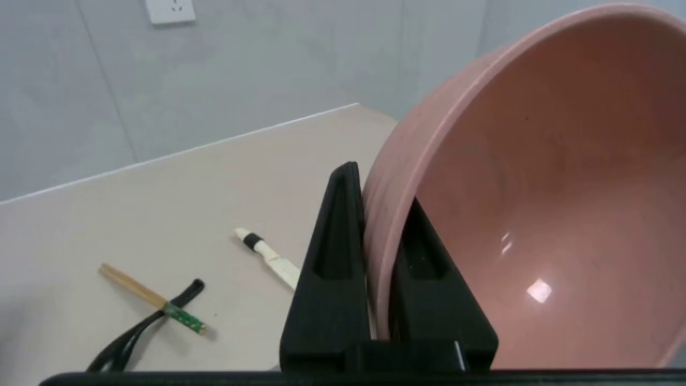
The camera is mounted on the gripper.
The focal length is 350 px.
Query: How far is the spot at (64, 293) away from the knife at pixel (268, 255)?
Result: The Euclidean distance from the spot at (64, 293) to the knife at pixel (268, 255) measures 26.2cm.
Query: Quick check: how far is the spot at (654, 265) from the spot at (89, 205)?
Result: The distance from the spot at (654, 265) to the spot at (89, 205) is 74.8cm.
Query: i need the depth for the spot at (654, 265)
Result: From the look of it, the spot at (654, 265) is 14.2cm from the camera.
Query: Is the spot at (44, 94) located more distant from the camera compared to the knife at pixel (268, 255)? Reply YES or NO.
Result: YES
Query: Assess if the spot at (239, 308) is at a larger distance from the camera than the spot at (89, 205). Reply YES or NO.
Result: NO
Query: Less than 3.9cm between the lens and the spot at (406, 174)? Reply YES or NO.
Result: NO
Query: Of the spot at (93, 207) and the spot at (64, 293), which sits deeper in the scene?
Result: Looking at the spot at (93, 207) and the spot at (64, 293), the one further back is the spot at (93, 207).
